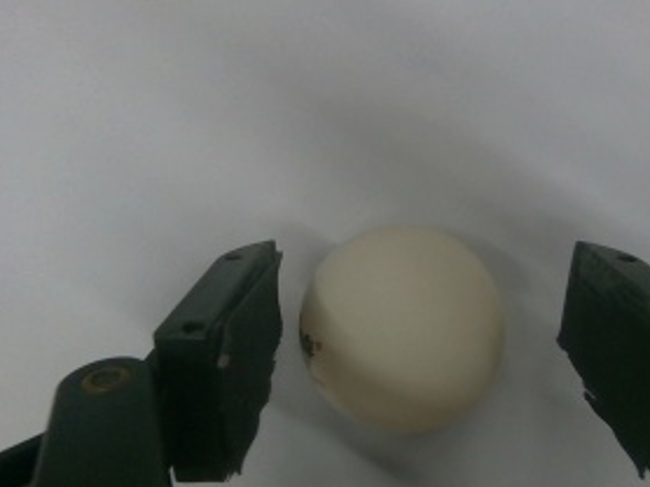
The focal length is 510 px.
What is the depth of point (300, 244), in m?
0.121
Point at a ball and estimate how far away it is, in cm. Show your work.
Location: (400, 387)
Opposite edges: (300, 330), (503, 330)
Span in pixels = 503 - 300 = 203 px
Physical span: about 3.4 cm
Depth = focal length * physical span / span in pixels = 510 * 3.4 / 203 = 8.5 cm
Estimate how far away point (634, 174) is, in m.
0.132
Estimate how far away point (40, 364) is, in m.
0.112
